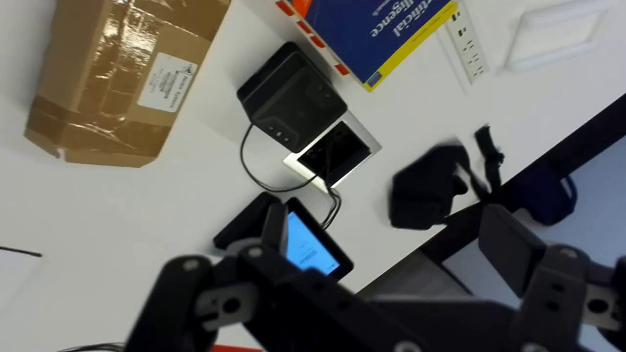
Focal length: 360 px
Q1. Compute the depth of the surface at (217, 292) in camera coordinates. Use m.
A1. 0.109 meters

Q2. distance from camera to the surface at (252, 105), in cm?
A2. 53.3 centimeters

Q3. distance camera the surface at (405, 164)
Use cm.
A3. 85.8 centimeters

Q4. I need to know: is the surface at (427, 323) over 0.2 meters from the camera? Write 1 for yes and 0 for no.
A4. 0

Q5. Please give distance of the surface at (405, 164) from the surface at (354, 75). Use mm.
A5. 353 millimeters

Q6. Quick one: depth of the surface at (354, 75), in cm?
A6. 56.9 centimeters

